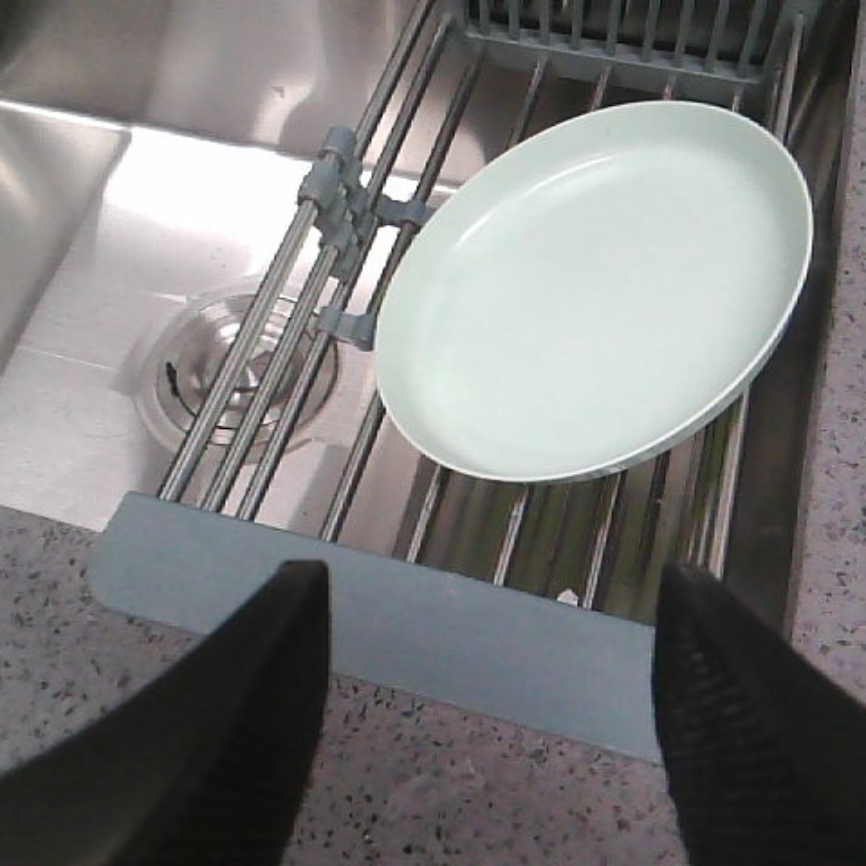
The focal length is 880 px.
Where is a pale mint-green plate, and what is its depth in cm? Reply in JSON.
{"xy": [594, 285], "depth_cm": 36.4}
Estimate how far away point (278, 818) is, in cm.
9.5
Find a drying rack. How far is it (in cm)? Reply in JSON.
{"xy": [408, 619], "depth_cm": 23.8}
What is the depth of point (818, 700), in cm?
8.3
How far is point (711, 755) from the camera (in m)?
0.095
